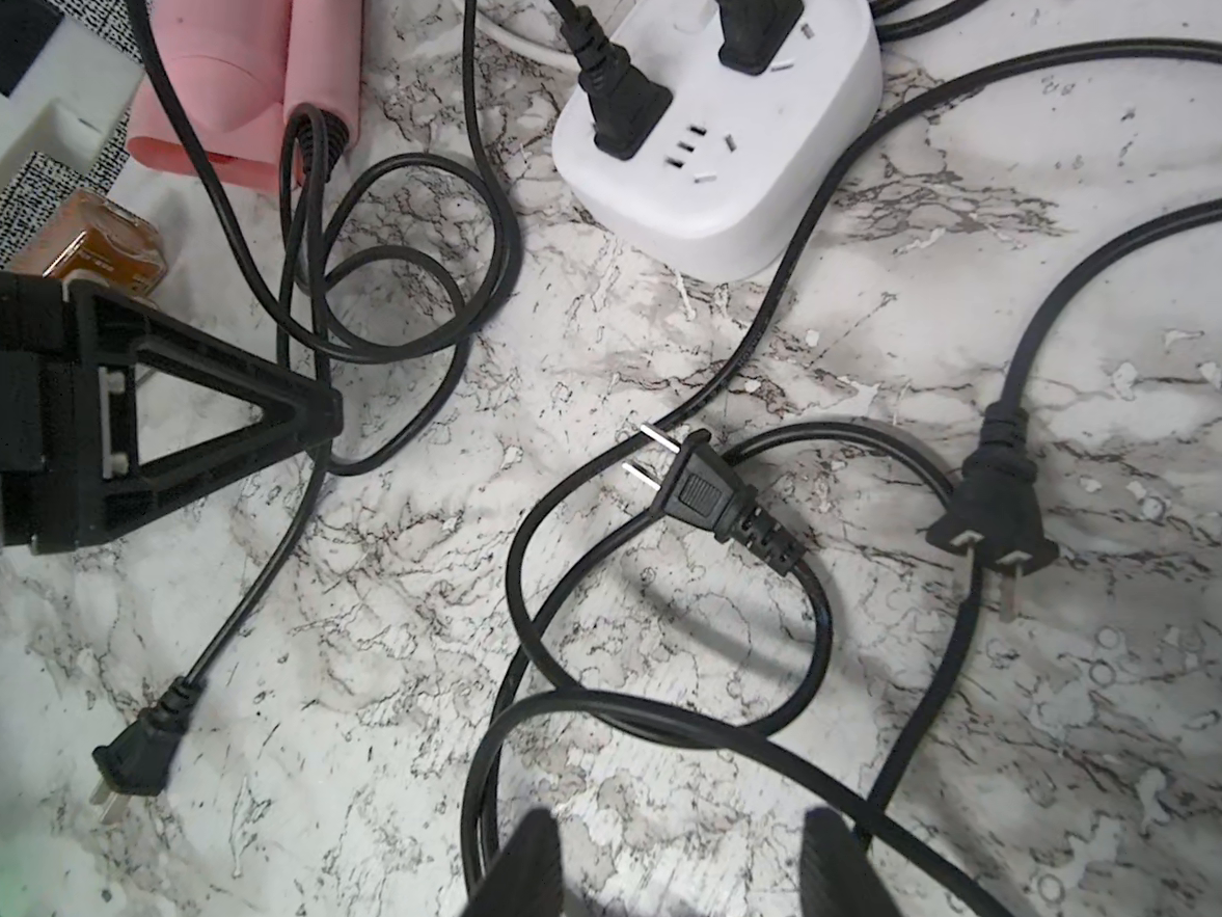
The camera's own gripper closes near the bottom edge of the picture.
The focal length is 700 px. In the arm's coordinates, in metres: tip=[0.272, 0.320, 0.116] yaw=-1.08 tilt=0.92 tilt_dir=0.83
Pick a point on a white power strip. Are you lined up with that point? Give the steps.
White power strip: at (710, 194)
Spot straight below the gripper: (842, 814)
Error right in the image: about -0.021 m
Error up in the image: about 0.169 m
Image right, in the arm's axes = (cos(yaw), sin(yaw)) = (cos(-1.08), sin(-1.08)) = (0.471, -0.882)
Image up, in the arm's axes = (-sin(yaw), cos(yaw)) = (0.882, 0.471)
Move = error right * image right + error up * image up = -0.021 * (0.471, -0.882) + 0.169 * (0.882, 0.471) = (0.139, 0.098) m
Goal = tip + move = (0.272, 0.320) + (0.139, 0.098) = (0.411, 0.418) m
Length of the move = sqrt(0.139^2 + 0.098^2) = 0.170 m
Lined up (within 0.02 m)? 0.170 >= 0.02, so no
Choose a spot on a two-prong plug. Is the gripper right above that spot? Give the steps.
Two-prong plug: at (703, 496)
Spot straight below the gripper: (842, 814)
Error right in the image: about -0.029 m
Error up in the image: about 0.079 m
Image right, in the arm's axes = (cos(yaw), sin(yaw)) = (cos(-1.08), sin(-1.08)) = (0.471, -0.882)
Image up, in the arm's axes = (-sin(yaw), cos(yaw)) = (0.882, 0.471)
Move = error right * image right + error up * image up = -0.029 * (0.471, -0.882) + 0.079 * (0.882, 0.471) = (0.056, 0.063) m
Goal = tip + move = (0.272, 0.320) + (0.056, 0.063) = (0.328, 0.383) m
Length of the move = sqrt(0.056^2 + 0.063^2) = 0.084 m
Lined up (within 0.02 m)? 0.084 >= 0.02, so no
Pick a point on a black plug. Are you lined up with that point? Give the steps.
Black plug: at (627, 99)
Spot straight below the gripper: (842, 814)
Error right in the image: about -0.046 m
Error up in the image: about 0.205 m
Image right, in the arm's axes = (cos(yaw), sin(yaw)) = (cos(-1.08), sin(-1.08)) = (0.471, -0.882)
Image up, in the arm's axes = (-sin(yaw), cos(yaw)) = (0.882, 0.471)
Move = error right * image right + error up * image up = -0.046 * (0.471, -0.882) + 0.205 * (0.882, 0.471) = (0.159, 0.137) m
Goal = tip + move = (0.272, 0.320) + (0.159, 0.137) = (0.431, 0.457) m
Length of the move = sqrt(0.159^2 + 0.137^2) = 0.210 m
Lined up (within 0.02 m)? 0.210 >= 0.02, so no
